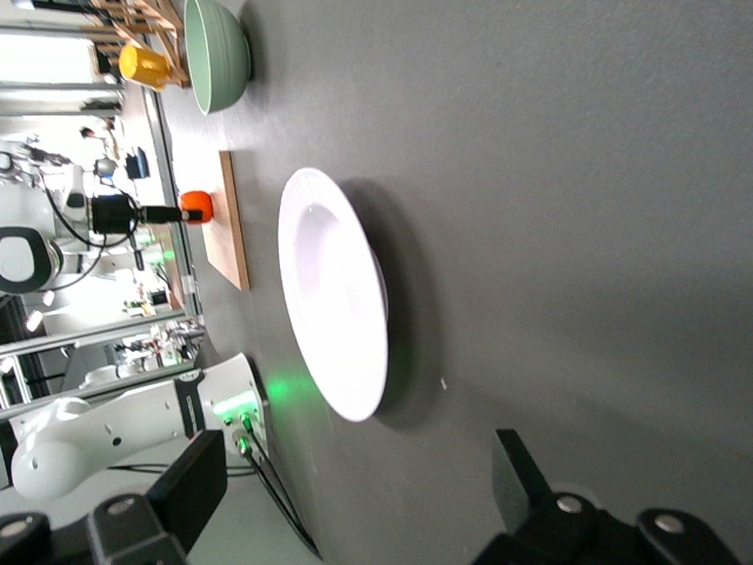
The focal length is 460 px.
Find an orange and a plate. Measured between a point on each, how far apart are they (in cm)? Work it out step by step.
Orange: pixel (197, 204), depth ≈ 86.5 cm
Plate: pixel (332, 308), depth ≈ 43.4 cm
Difference across the image ≈ 35.1 cm
Depth difference = 86.5 − 43.4 = 43.1 cm
Distance = √(difference across the image² + depth difference²) = √(35.1² + 43.1²) = 55.6 cm
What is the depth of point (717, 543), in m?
0.09
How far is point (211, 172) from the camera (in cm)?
83.3
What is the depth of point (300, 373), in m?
0.62
